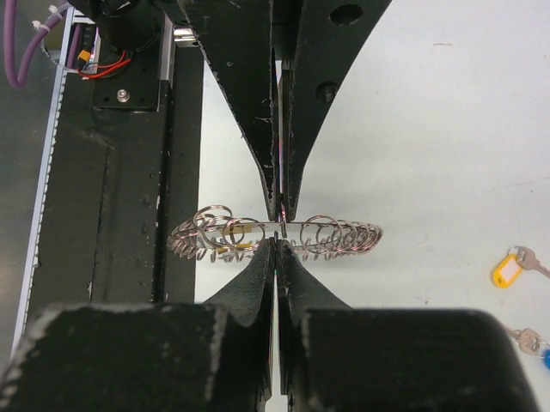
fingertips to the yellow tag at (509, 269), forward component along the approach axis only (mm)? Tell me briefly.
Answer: Approximately 100 millimetres.
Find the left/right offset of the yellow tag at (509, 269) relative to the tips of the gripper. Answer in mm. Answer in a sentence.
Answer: I'd say 260 millimetres right.
